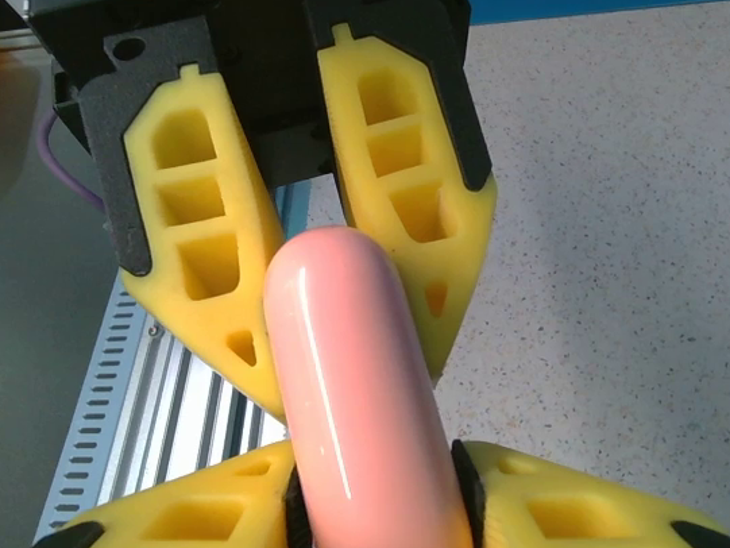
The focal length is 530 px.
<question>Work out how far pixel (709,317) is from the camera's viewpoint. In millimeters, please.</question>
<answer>I'd estimate 381 mm.</answer>
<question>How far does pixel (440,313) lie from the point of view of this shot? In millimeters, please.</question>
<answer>Maybe 92 mm.</answer>
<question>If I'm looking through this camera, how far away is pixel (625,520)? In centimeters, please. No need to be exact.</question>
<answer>Roughly 6 cm from the viewpoint.</answer>
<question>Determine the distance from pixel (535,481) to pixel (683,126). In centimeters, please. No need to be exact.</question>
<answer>About 51 cm, straight-line.</answer>
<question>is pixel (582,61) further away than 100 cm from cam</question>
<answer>no</answer>
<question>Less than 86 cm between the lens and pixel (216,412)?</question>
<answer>yes</answer>
